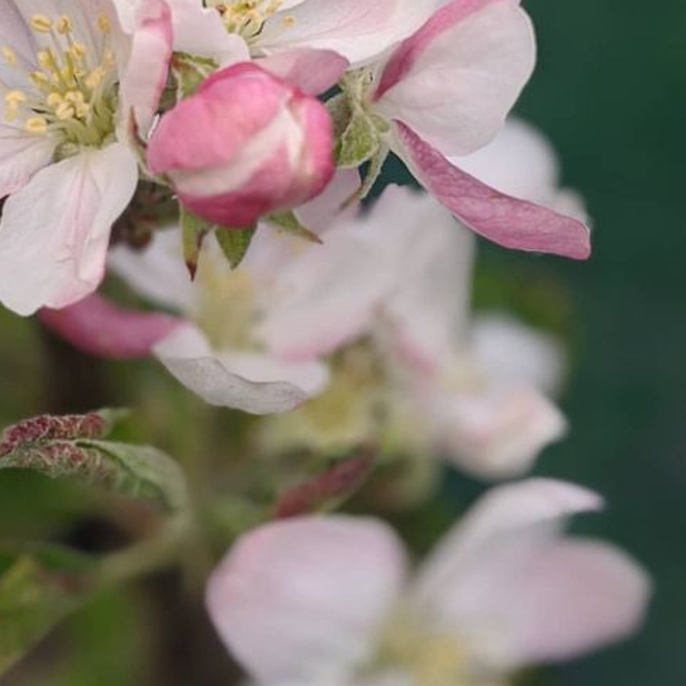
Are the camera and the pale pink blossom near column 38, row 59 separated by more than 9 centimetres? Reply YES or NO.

YES

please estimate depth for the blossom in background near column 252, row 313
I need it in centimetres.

23.5 centimetres

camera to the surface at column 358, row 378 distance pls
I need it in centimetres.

25.6 centimetres

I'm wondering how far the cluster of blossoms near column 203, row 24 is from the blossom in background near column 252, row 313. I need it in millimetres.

70 millimetres

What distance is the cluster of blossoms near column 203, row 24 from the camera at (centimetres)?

17.0 centimetres

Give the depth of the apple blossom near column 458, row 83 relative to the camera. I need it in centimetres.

17.6 centimetres

